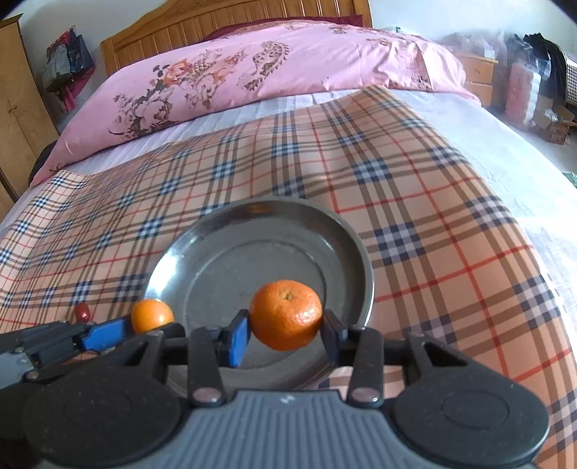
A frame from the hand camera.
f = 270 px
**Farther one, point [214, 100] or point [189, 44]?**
Point [189, 44].

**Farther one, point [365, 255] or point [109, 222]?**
Point [109, 222].

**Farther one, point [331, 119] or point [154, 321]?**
Point [331, 119].

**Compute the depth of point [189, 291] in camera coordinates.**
25.8 centimeters.

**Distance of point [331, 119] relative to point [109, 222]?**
43.2 centimeters.

